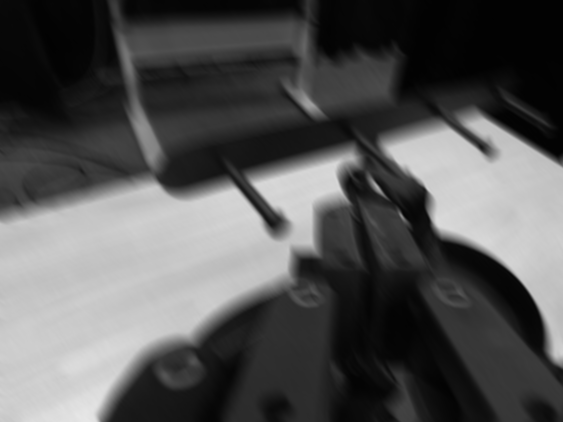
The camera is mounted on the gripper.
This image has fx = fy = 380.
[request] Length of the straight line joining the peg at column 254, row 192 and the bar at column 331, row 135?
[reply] around 5.7 cm
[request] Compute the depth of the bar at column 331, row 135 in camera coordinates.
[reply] around 17.8 cm
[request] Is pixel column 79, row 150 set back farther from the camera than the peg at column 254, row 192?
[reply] yes
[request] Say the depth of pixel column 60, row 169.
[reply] around 140.6 cm
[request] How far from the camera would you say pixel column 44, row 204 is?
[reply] around 128.5 cm
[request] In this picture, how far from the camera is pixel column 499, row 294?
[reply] around 33.6 cm
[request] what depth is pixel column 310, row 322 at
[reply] around 6.3 cm
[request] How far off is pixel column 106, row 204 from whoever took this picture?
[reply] around 39.9 cm
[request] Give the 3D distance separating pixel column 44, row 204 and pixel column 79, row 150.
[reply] around 29.1 cm
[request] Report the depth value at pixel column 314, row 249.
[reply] around 37.2 cm
